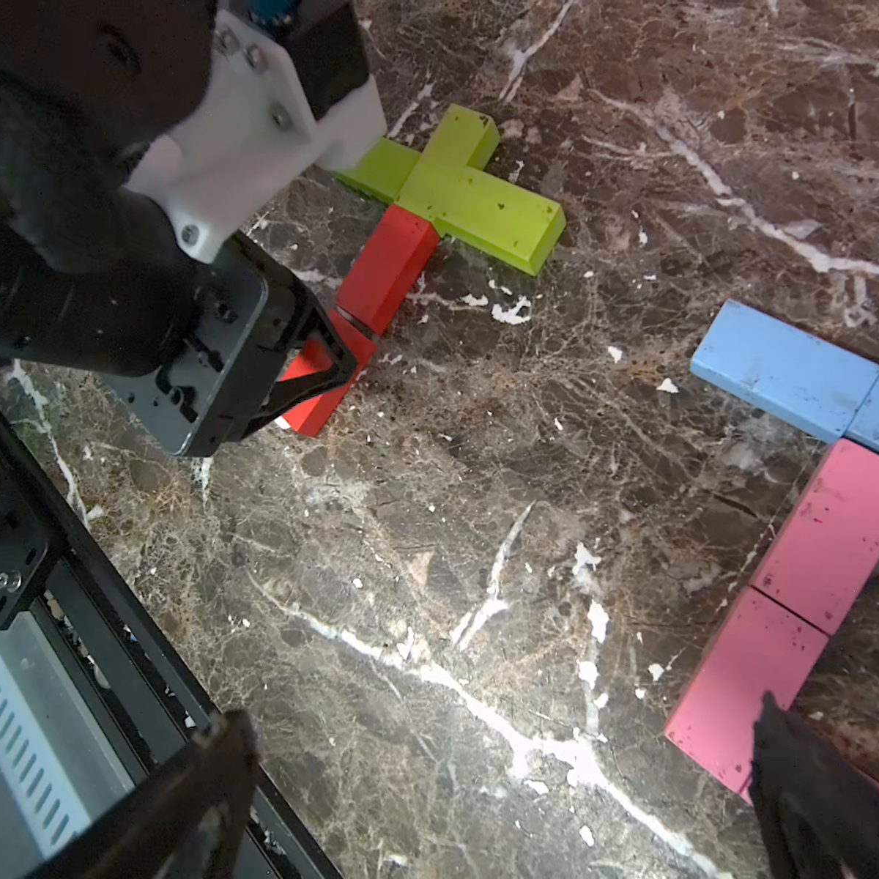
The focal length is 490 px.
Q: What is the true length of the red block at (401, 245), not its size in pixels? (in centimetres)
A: 6.0 centimetres
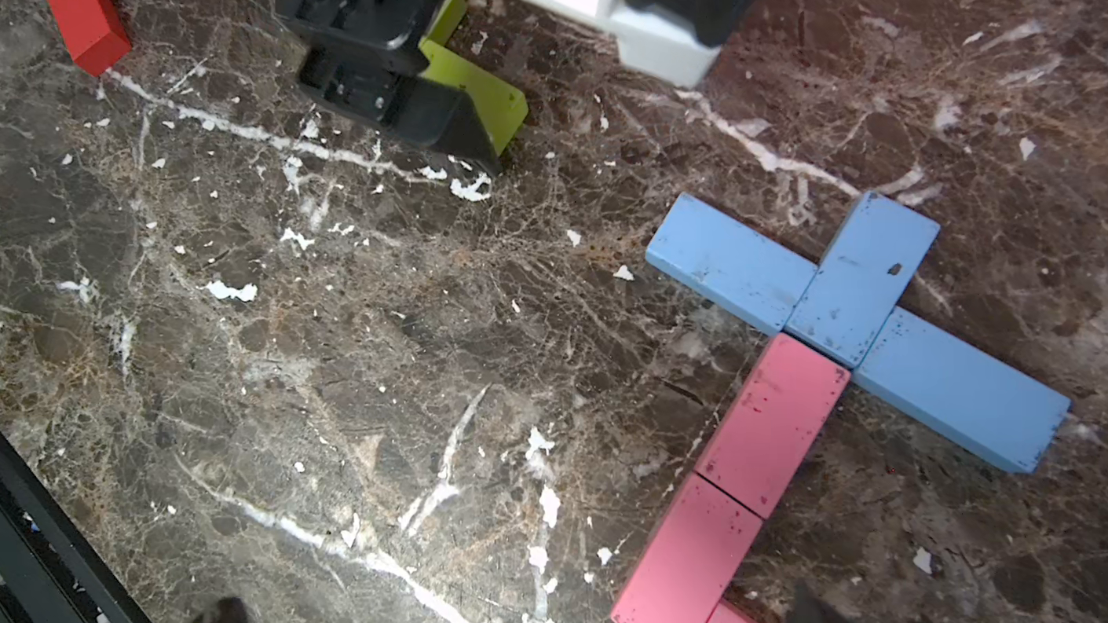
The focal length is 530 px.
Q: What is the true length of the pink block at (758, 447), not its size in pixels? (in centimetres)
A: 6.0 centimetres
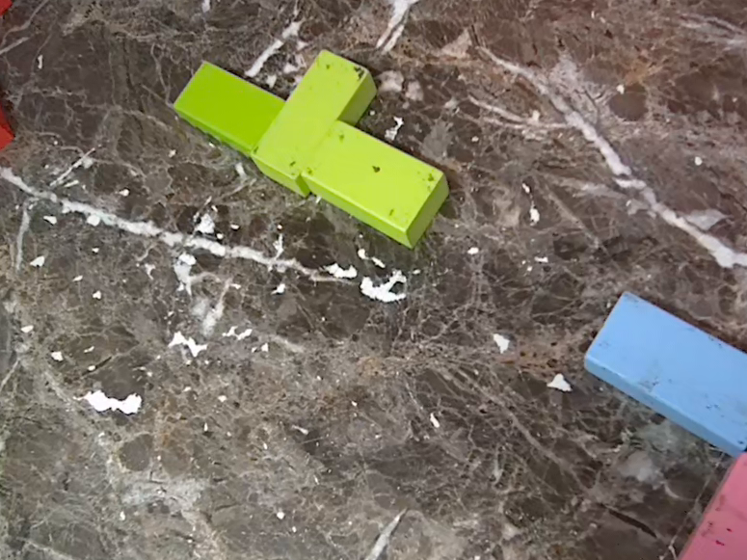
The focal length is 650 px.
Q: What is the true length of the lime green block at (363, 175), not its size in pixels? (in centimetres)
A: 6.3 centimetres
